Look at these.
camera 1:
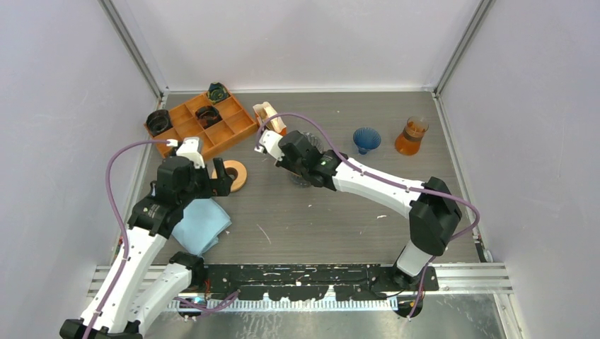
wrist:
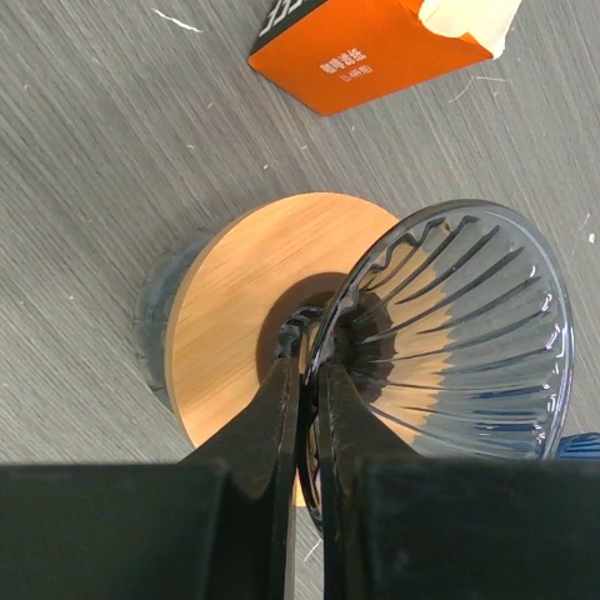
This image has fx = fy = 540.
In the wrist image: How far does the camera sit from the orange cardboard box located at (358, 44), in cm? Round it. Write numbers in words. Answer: twenty-two centimetres
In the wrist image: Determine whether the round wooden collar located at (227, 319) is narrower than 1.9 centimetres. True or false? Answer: false
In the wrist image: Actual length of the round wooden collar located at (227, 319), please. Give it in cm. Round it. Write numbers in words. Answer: nine centimetres
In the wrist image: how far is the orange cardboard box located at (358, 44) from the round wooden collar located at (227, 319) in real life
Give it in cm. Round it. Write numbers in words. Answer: thirteen centimetres
